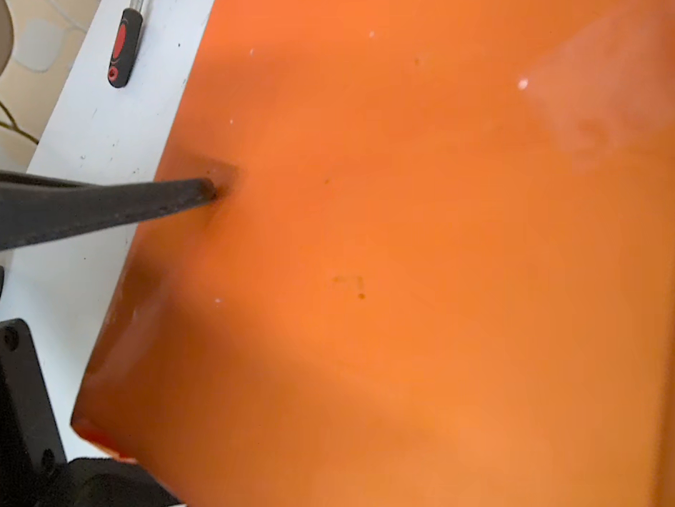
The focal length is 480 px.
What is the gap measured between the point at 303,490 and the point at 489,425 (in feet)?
0.10

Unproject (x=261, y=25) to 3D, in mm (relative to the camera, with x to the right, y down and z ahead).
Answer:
(-21, -56, 126)

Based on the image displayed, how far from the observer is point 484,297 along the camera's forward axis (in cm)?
6.6

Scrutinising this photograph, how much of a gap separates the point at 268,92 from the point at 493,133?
5.9cm

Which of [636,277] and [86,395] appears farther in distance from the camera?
[86,395]

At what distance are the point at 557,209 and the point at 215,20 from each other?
0.390 ft

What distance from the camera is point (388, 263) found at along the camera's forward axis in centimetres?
7.7

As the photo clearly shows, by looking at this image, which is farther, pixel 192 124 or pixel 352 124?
pixel 192 124

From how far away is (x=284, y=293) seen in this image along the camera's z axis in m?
0.09

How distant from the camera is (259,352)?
88mm

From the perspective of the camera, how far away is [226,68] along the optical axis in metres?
0.13

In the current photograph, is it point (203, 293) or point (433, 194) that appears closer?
point (433, 194)

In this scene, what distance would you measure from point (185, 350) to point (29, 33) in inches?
24.78

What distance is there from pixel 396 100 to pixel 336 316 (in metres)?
0.04

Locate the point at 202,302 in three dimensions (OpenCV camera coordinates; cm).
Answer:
(-3.0, 1.0, 10.3)

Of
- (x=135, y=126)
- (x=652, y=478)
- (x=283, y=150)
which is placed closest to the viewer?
(x=652, y=478)

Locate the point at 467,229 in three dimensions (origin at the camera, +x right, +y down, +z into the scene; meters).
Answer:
(0.017, -0.003, 0.071)

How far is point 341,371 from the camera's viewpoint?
0.08m

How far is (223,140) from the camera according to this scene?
0.392ft

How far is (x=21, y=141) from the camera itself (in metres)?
0.56

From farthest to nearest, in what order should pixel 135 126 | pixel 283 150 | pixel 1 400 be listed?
pixel 135 126 > pixel 1 400 > pixel 283 150

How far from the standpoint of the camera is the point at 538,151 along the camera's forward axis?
0.07 m

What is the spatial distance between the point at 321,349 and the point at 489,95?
0.04 meters
